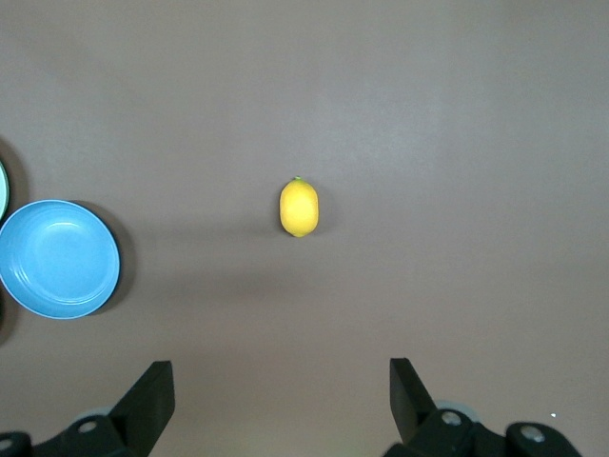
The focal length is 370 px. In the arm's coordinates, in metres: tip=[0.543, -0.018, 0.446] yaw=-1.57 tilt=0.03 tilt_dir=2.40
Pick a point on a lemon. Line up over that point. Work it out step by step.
Lemon: pixel (299, 209)
Spot straight below the gripper: (302, 232)
Error right in the image: about -0.003 m
Error up in the image: about 0.036 m
Image right, in the arm's axes = (cos(yaw), sin(yaw)) = (cos(-1.57), sin(-1.57)) = (0.001, -1.000)
Image up, in the arm's axes = (-sin(yaw), cos(yaw)) = (1.000, 0.001)
Move = error right * image right + error up * image up = -0.003 * (0.001, -1.000) + 0.036 * (1.000, 0.001) = (0.036, 0.003) m
New position = tip + move = (0.543, -0.018) + (0.036, 0.003) = (0.579, -0.015) m
Distance to move = sqrt(0.036^2 + 0.003^2) = 0.036 m
Lined up already (within 0.02 m)? 0.036 >= 0.02, so no
